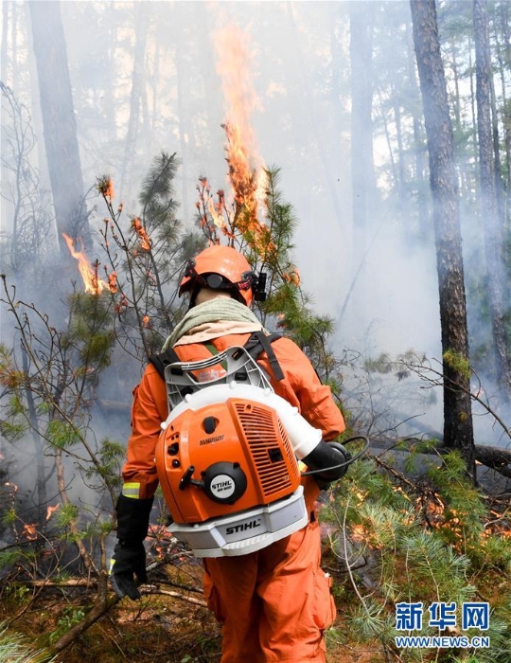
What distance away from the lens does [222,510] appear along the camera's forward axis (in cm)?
158

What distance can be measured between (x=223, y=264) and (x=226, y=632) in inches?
65.1

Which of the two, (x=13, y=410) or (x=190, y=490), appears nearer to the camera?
(x=190, y=490)

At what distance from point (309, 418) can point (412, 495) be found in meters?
2.71

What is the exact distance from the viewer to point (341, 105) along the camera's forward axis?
45.4ft

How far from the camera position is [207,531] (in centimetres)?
158

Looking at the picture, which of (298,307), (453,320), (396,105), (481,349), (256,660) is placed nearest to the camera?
(256,660)

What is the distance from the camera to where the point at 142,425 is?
80.6 inches

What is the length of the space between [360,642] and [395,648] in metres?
0.32

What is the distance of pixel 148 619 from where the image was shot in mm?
3355

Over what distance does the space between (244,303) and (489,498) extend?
136 inches

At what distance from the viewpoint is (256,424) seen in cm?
161

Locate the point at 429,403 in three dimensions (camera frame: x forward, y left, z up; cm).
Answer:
(841, -315, -130)

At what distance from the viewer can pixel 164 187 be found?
214 inches

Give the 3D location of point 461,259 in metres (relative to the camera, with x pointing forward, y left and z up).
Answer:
(5.66, -2.51, 0.88)

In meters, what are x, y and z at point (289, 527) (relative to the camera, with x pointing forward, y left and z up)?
(1.63, -0.12, -0.69)

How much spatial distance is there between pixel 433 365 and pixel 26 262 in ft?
24.1

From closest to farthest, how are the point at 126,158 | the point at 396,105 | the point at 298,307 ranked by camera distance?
the point at 298,307, the point at 126,158, the point at 396,105

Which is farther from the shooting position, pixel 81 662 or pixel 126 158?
pixel 126 158

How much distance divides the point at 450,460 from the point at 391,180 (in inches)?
528

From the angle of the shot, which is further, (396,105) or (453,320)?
(396,105)

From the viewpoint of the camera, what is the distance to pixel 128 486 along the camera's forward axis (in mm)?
2002

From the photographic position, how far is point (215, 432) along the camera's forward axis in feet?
5.19
